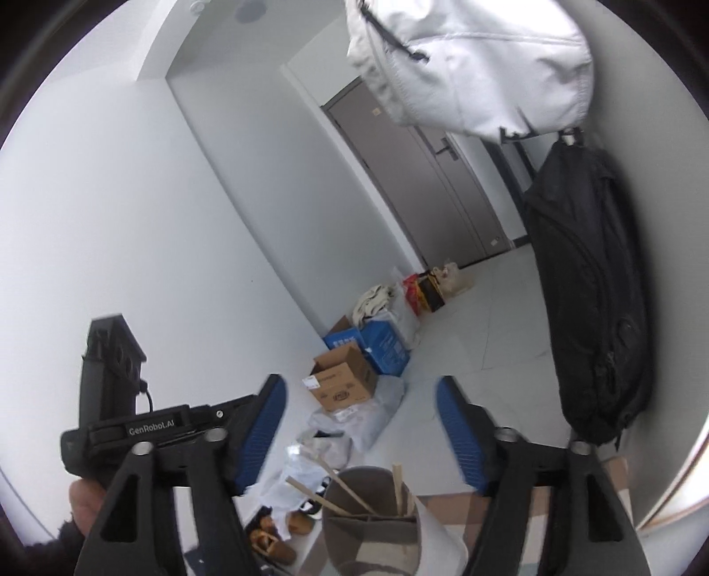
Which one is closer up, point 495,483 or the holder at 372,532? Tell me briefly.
Should be point 495,483.

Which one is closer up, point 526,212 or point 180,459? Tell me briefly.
Should be point 180,459.

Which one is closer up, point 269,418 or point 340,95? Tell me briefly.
Should be point 269,418.

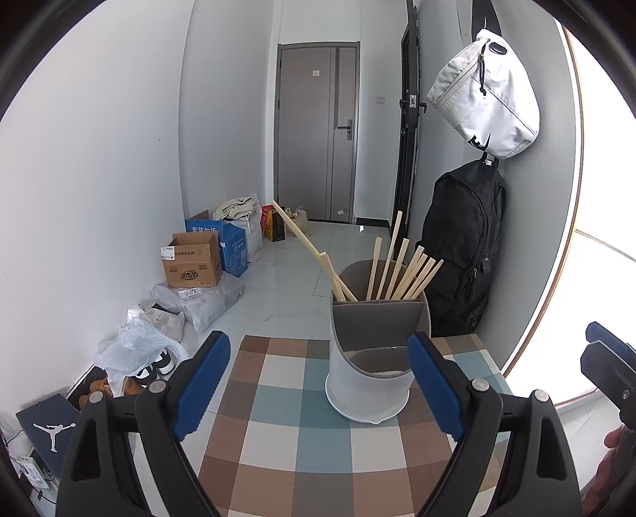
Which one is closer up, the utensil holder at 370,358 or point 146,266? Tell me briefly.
Should be the utensil holder at 370,358.

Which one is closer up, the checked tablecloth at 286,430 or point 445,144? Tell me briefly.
Should be the checked tablecloth at 286,430.

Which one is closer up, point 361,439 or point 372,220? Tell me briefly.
Should be point 361,439.

